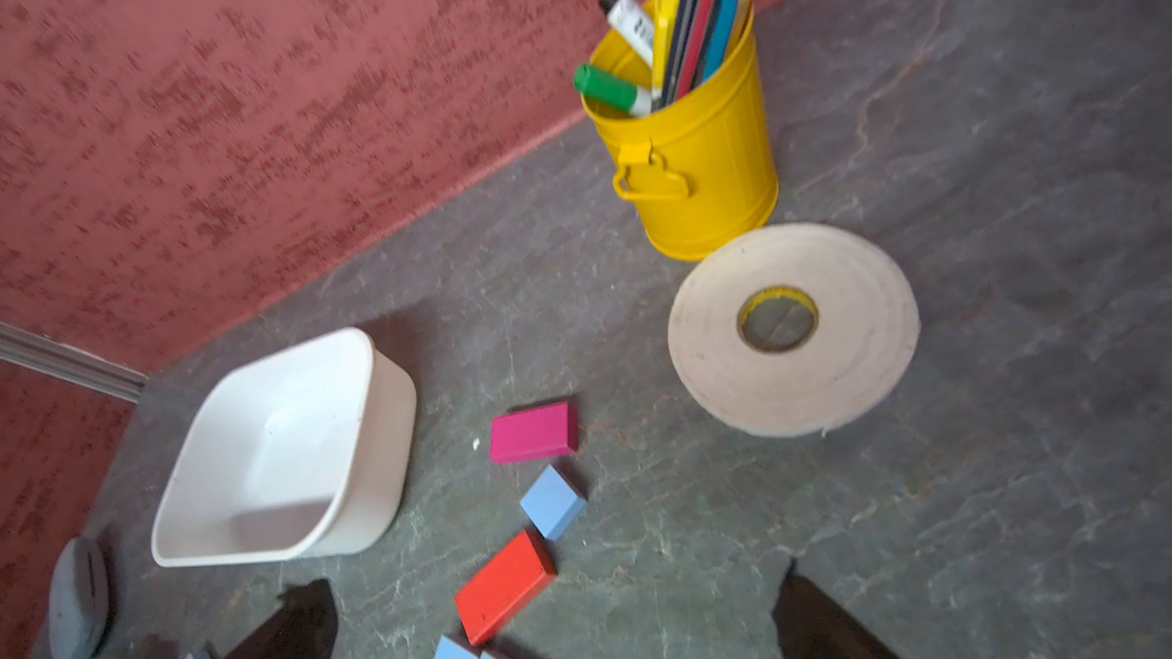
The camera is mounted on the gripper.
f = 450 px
### How wide is the single blue cube from the gripper's point of view (millimeters)? Number only.
32

### Estimate depth: the single blue cube. Measure in millimeters. Number only.
273

